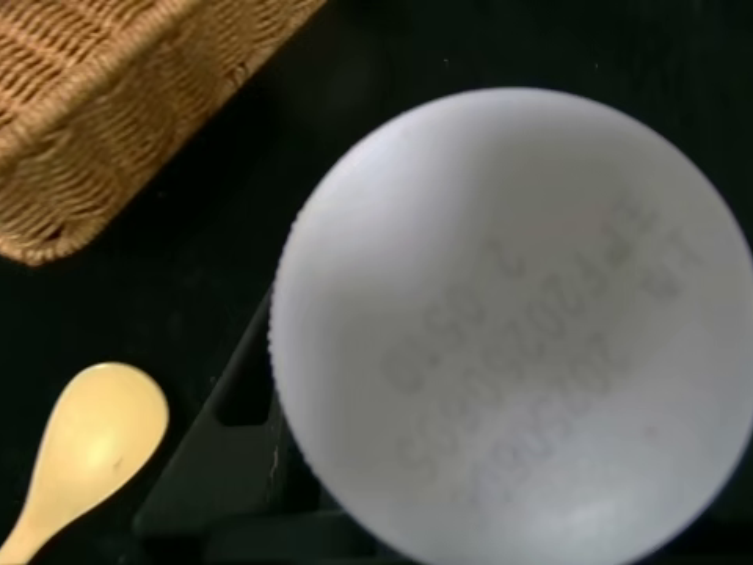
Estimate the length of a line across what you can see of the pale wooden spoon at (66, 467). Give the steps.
Actual size ~ 3.2 cm
Endpoints: (38, 453), (116, 492)
Size in pixels = sqrt((116 - 38)**2 + (492 - 453)**2) = 87 px
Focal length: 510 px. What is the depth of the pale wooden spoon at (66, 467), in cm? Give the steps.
Distance from the camera = focal length * actual size / size in pixels = 510 * 3.2 / 87 = 18.8 cm
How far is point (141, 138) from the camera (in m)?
0.210
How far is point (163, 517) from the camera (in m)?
0.064
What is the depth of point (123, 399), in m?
0.192
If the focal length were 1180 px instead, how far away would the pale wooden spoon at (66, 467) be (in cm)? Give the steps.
Distance from the camera = focal length * actual size / size in pixels = 1180 * 3.2 / 87 = 43.4 cm
